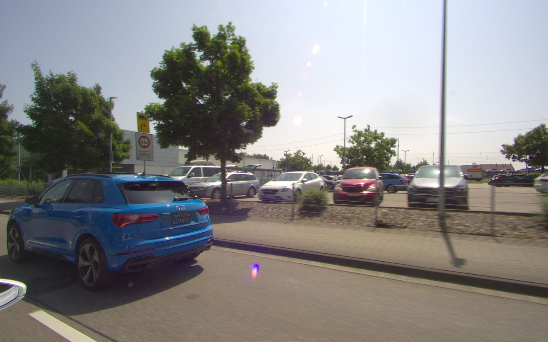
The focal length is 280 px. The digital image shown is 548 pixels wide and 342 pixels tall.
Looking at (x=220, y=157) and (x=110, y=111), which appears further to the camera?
(x=110, y=111)

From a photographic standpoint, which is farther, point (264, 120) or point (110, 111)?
point (110, 111)

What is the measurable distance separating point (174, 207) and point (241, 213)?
6.78 metres

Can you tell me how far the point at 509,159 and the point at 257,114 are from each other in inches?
1668

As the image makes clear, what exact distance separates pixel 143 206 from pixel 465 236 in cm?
672

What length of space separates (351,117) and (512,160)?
28673mm

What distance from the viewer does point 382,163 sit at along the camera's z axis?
32200 millimetres

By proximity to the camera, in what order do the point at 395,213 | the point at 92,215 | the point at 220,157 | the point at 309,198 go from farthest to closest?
the point at 220,157 > the point at 309,198 > the point at 395,213 > the point at 92,215

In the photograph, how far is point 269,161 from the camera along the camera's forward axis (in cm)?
7686

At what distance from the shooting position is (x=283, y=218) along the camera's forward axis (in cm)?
921

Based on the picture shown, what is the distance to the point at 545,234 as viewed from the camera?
19.8 feet

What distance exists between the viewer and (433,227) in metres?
7.14

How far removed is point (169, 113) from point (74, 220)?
7451 millimetres

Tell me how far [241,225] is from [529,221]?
7.26m

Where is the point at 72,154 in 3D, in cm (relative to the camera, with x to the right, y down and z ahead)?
(-1214, -126, 1688)

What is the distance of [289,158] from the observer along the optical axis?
5207 cm

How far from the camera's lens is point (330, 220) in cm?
856

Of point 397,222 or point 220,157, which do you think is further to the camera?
point 220,157

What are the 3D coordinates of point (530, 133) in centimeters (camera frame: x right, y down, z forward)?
(3268, -527, 3573)

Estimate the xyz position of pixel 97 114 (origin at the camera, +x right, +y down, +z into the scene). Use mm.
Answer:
(-10578, -3540, 16770)

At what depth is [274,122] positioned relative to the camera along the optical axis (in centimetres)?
1140

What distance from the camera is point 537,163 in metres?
34.2

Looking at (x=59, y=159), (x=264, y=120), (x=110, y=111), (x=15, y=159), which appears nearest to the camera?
(x=264, y=120)
